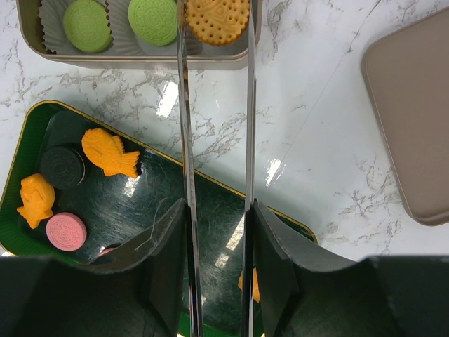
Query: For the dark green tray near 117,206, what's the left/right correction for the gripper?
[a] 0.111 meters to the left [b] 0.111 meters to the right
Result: a
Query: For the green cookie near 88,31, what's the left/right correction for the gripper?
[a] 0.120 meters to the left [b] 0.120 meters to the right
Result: a
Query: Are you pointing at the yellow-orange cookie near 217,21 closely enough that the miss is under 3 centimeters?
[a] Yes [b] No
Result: b
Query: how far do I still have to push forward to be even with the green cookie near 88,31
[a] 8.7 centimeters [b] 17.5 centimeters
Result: b
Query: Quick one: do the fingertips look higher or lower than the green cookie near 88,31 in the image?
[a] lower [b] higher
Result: a
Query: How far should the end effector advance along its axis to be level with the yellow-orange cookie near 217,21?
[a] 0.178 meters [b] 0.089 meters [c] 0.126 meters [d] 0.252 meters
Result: c
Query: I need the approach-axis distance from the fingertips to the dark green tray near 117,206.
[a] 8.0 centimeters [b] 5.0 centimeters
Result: a
